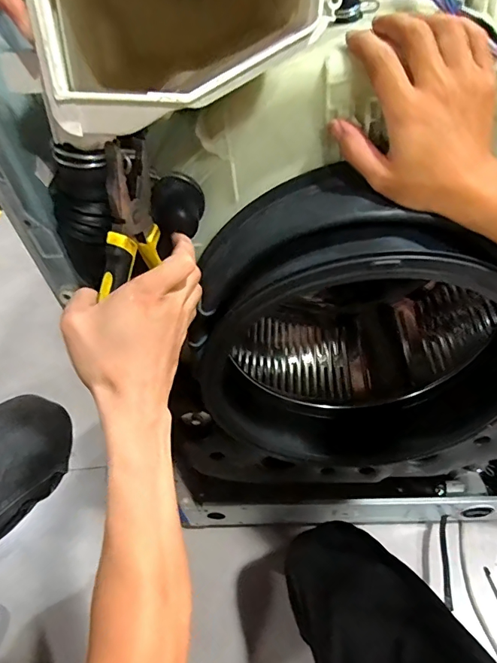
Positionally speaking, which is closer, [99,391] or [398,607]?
[99,391]

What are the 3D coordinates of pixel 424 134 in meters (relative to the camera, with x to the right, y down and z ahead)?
(0.123, -0.132, 0.321)

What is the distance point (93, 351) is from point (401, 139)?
10.65 inches

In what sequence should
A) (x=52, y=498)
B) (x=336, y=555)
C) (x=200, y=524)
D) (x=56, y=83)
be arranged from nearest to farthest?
(x=56, y=83)
(x=336, y=555)
(x=200, y=524)
(x=52, y=498)

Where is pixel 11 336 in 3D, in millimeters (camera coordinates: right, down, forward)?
(-741, 33, 1401)

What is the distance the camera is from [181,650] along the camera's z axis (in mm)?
301

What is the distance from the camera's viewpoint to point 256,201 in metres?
0.418

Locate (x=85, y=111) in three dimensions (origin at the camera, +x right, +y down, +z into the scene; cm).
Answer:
(-9.7, -12.7, 28.6)

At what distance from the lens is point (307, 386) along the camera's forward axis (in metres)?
0.774

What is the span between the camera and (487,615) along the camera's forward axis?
0.649 meters

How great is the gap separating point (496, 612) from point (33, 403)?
81.9 cm

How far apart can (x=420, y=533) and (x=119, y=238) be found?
737 mm

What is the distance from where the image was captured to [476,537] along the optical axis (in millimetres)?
736

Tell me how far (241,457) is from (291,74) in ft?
1.524

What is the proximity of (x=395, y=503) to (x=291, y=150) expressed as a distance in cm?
59.9

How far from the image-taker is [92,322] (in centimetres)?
32.8

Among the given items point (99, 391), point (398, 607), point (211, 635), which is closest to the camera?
point (99, 391)

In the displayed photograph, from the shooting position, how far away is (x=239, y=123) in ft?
1.264

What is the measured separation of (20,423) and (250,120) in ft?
1.720

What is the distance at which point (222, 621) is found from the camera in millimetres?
686

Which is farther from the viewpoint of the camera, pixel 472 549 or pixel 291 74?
pixel 472 549

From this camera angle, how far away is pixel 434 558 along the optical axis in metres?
0.734

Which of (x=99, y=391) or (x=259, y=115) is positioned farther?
(x=259, y=115)
